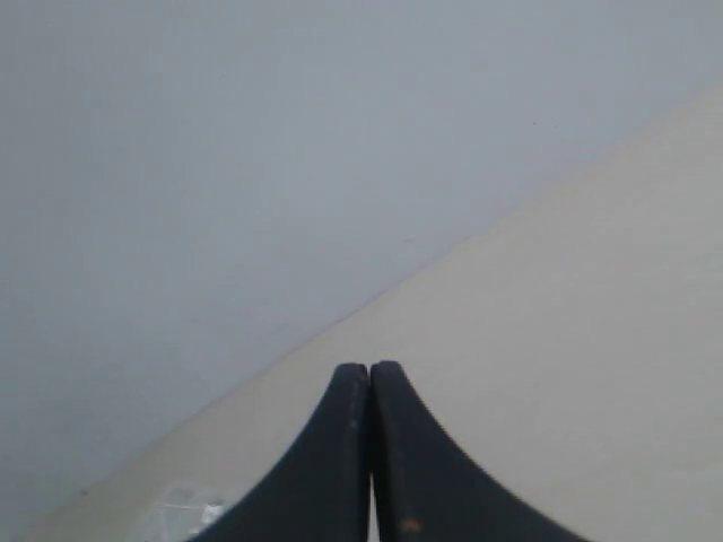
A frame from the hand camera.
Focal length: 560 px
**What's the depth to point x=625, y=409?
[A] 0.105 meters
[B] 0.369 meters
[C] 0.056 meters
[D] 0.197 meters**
[B]

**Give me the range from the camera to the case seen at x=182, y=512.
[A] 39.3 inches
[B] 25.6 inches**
[B]

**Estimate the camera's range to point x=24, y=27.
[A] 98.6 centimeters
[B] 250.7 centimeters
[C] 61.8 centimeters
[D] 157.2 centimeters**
[C]

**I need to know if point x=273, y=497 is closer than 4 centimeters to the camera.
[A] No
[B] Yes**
[A]

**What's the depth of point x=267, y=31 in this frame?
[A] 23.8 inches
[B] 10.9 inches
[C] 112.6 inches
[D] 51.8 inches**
[A]

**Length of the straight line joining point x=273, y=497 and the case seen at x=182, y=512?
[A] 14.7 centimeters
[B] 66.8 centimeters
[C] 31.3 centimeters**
[B]

